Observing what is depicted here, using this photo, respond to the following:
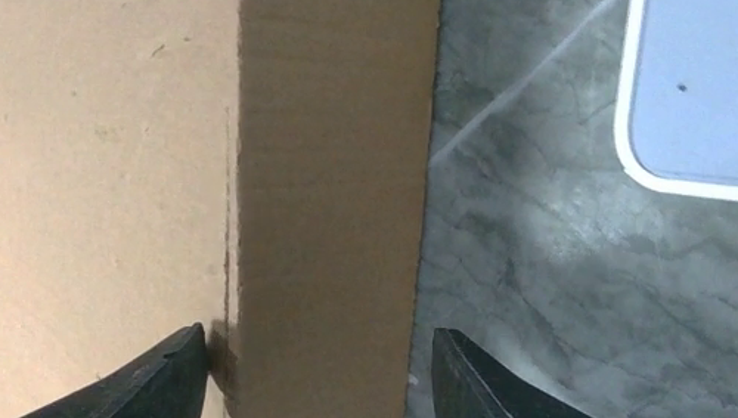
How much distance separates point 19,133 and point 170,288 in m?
0.116

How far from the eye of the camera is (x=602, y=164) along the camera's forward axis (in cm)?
14.1

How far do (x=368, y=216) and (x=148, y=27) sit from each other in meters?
0.070

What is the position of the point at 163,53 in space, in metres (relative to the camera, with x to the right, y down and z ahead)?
(-0.048, -0.036, 0.150)

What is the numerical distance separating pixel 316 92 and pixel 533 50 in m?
0.051

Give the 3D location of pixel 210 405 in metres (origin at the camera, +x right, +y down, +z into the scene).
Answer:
(-0.036, 0.045, 0.142)

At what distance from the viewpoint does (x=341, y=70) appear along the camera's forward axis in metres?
0.146

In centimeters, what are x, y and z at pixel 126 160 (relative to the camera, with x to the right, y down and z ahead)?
(-6.4, -1.3, 16.7)

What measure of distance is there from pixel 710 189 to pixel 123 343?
14.7 cm

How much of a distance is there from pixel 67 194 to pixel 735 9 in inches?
7.08

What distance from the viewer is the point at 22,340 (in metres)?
0.237

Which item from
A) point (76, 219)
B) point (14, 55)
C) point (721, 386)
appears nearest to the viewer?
point (721, 386)

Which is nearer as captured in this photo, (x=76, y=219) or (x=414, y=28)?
(x=414, y=28)

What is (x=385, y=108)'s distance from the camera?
0.158 m

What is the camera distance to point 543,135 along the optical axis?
15.1 cm

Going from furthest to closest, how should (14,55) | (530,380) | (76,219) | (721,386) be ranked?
(14,55) > (76,219) > (530,380) > (721,386)

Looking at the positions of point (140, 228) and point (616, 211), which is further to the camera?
point (140, 228)

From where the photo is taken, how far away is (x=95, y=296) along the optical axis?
0.186m

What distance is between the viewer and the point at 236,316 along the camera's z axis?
0.442ft

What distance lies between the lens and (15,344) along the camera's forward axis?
0.246 meters

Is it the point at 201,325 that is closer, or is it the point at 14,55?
the point at 201,325

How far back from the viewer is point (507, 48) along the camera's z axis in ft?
0.515

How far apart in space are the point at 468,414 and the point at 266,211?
0.199ft
